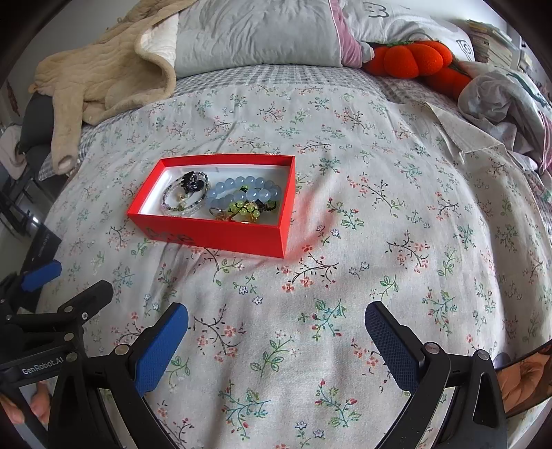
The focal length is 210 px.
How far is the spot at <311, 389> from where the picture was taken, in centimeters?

14.8 cm

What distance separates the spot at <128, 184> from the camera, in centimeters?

30.6 cm

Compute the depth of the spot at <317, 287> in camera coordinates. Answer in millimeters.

198 mm

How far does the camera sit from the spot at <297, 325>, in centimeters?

18.1 cm

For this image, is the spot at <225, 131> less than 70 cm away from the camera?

yes

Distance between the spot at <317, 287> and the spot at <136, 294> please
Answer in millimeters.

210 mm

